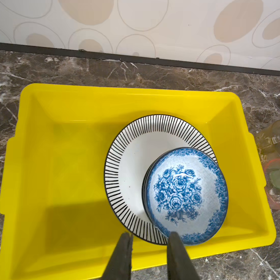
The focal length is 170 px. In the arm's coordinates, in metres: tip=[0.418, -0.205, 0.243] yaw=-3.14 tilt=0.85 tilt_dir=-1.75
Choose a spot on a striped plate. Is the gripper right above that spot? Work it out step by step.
Striped plate: pixel (133, 152)
Spot straight below the gripper: (120, 226)
Offset right in the picture ≈ 0.016 m
Offset up in the picture ≈ 0.115 m
Picture right, in the arm's axes = (cos(yaw), sin(yaw)) = (cos(-3.14), sin(-3.14)) = (-1.000, -0.002)
Picture up, in the arm's axes = (-sin(yaw), cos(yaw)) = (0.002, -1.000)
Move = offset right × picture right + offset up × picture up = 0.016 × (-1.000, -0.002) + 0.115 × (0.002, -1.000) = (-0.016, -0.115) m
Target = tip + move = (0.418, -0.205) + (-0.016, -0.115) = (0.402, -0.320) m
Distance to move = √((-0.016)² + (-0.115)²) = 0.116 m
Lined up (within 0.02 m)? 0.116 ≥ 0.02, so no
